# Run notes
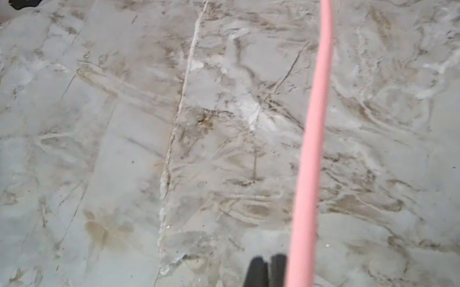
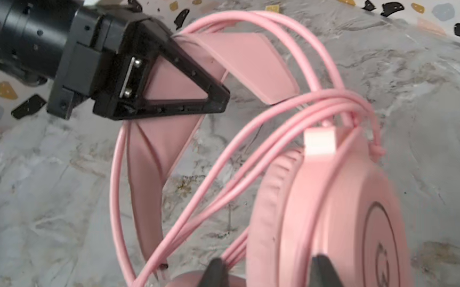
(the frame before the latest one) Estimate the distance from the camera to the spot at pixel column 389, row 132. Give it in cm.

38.6

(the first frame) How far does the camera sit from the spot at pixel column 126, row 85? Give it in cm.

46.9

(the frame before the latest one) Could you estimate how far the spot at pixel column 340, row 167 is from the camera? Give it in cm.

37.9

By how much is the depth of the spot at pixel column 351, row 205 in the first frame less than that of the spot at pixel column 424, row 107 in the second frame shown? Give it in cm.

11.7

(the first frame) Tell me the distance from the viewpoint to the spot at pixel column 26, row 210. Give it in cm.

41.5

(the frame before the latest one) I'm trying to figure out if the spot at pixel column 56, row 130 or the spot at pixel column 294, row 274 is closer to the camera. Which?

spot at pixel column 294, row 274

